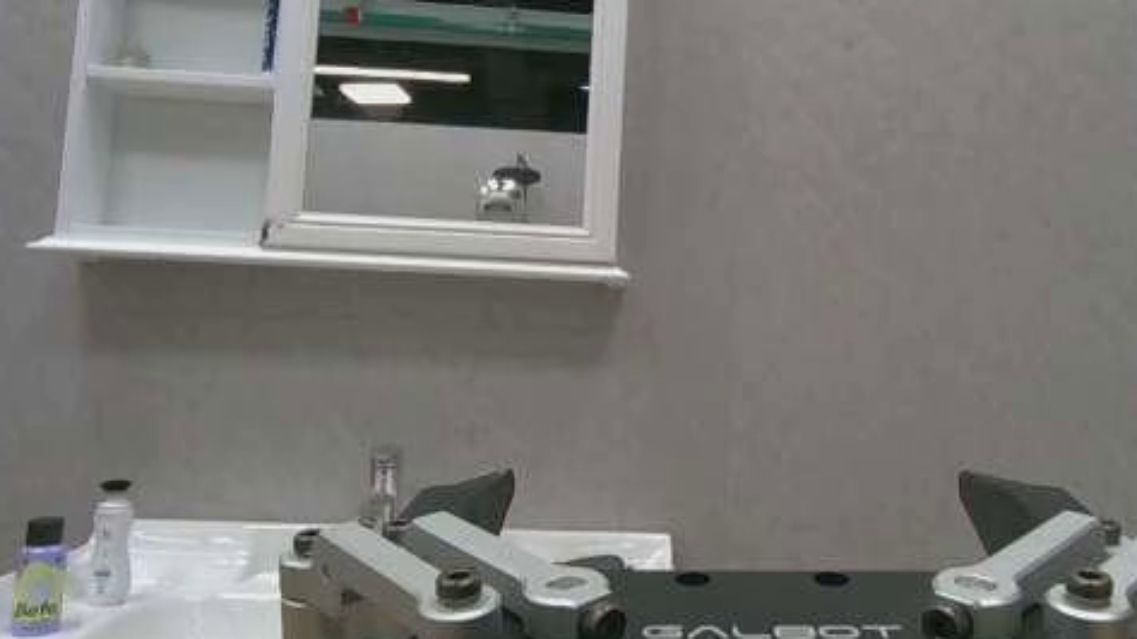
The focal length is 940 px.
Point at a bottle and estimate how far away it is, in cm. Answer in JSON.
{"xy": [114, 512], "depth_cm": 109.7}
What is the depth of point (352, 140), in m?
1.269
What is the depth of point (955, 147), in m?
1.437
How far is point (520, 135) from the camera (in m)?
1.296
